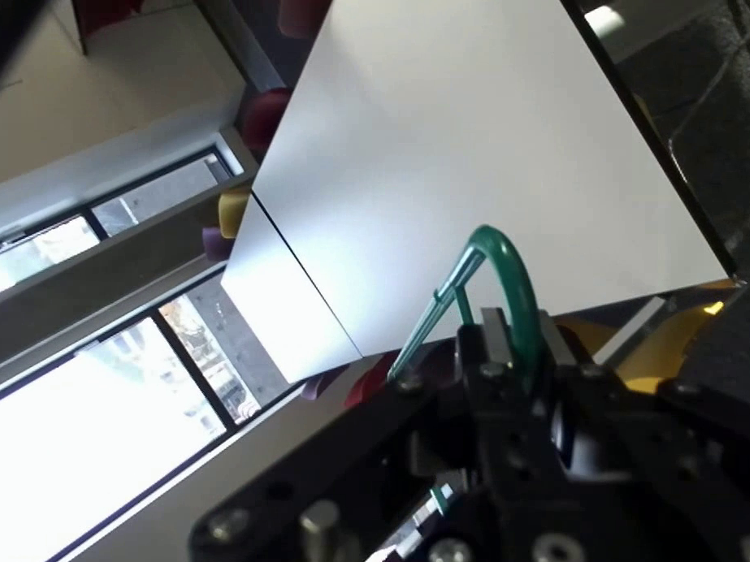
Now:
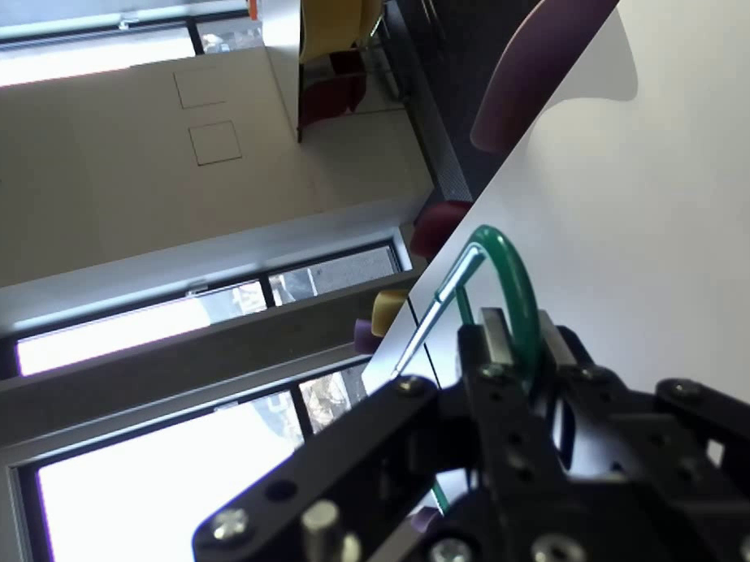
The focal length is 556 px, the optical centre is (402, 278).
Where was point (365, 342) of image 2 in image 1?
[217, 249]
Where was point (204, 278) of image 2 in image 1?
[17, 224]
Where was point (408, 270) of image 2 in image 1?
[240, 173]
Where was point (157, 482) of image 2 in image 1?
[36, 438]
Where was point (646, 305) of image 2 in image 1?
[441, 140]
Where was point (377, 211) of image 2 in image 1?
[194, 118]
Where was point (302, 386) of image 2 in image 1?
[162, 310]
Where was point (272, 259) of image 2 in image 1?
[91, 189]
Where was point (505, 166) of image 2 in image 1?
[315, 48]
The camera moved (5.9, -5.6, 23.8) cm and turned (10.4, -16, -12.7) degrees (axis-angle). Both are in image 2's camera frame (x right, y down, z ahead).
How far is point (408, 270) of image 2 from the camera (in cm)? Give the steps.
In image 1: (240, 173)
Lens distortion: small
With the camera's turn undone = (240, 173) rotated by (-10.4, 16, 12.7) degrees = (415, 262)
Parallax in y = 262 − 270 = -8 px, too small to triangulate
Depth by eye ≈ 401.7 cm
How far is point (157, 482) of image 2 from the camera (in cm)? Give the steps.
In image 1: (36, 438)
Lens distortion: small
With the camera's turn undone = (36, 438) rotated by (-10.4, 16, 12.7) degrees = (182, 460)
Parallax in x = 182 − 157 = 25 px
Pixels from centre = 182 − 402 = -220 px
Depth = (focal length × move right − pixels from centre × move ahead) ÷ parallax = (556 × 5.9 − (-220) × 23.8) ÷ 25 = (3280.4 − (-5236)) ÷ 25 = 8516.4 ÷ 25 = 340.7 cm
